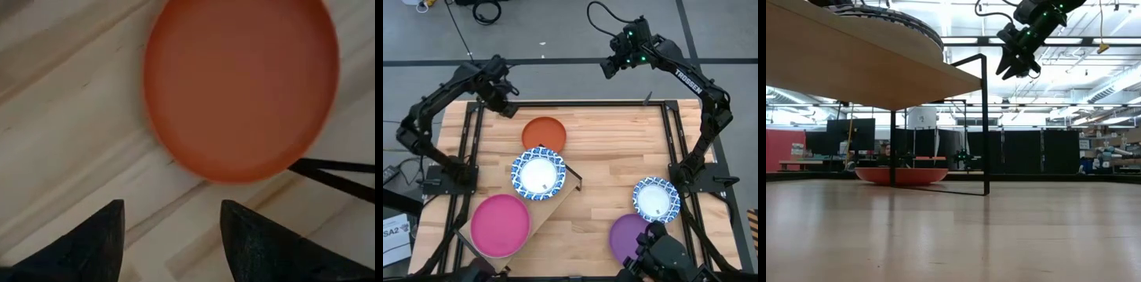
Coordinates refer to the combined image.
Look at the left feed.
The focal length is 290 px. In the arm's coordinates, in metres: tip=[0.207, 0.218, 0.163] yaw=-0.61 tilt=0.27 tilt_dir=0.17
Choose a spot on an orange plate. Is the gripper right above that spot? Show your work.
Orange plate: pixel (239, 86)
Where the gripper would land: (126, 156)
Gap right in the picture ≈ 0.112 m
Gap up in the picture ≈ 0.067 m
Picture right, in the arm's axes = (cos(yaw), sin(yaw)) = (cos(-0.61), sin(-0.61)) = (0.820, -0.573)
Picture up, in the arm's axes = (-sin(yaw), cos(yaw)) = (0.573, 0.820)
Move = gap right × picture right + gap up × picture up = 0.112 × (0.820, -0.573) + 0.067 × (0.573, 0.820) = (0.130, -0.009) m
New position = tip + move = (0.207, 0.218) + (0.130, -0.009) = (0.337, 0.209) m
Length of the move = √(0.130² + (-0.009)²) = 0.130 m
Lined up (within 0.02 m)? 0.130 ≥ 0.02, so no
